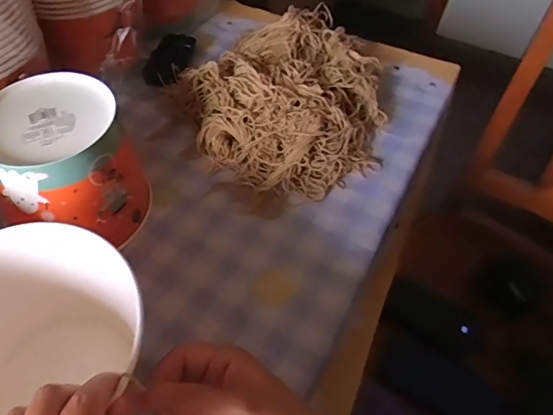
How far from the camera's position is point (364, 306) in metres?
0.557

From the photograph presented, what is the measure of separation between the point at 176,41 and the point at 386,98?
31.8 cm

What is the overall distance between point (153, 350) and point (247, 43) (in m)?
0.420

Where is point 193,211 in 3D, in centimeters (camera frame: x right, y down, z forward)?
(-9.4, 0.4, 50.9)

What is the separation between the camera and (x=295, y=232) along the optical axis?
0.504 metres

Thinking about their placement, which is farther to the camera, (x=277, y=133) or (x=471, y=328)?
(x=471, y=328)

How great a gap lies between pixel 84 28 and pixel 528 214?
79.5 centimetres

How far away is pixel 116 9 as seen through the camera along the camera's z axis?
1.751 feet

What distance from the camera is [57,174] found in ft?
1.223

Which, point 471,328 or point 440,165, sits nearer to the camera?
point 471,328

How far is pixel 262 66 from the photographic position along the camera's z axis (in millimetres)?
581

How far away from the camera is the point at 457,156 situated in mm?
897

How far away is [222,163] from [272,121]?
0.077 metres

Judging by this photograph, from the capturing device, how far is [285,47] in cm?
60.7

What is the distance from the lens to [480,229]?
95.6 centimetres

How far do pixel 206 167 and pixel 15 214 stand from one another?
0.731 feet

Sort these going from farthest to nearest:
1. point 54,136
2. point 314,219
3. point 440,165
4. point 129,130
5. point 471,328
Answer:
1. point 440,165
2. point 471,328
3. point 129,130
4. point 314,219
5. point 54,136

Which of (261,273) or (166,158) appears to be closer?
(261,273)

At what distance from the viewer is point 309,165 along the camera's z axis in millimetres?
534

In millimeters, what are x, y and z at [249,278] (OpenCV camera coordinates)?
(-28, 69, 464)

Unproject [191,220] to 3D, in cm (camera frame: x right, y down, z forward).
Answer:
(-9.4, 1.4, 50.1)

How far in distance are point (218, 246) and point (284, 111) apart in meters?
0.175

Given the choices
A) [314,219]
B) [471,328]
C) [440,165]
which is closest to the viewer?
[314,219]
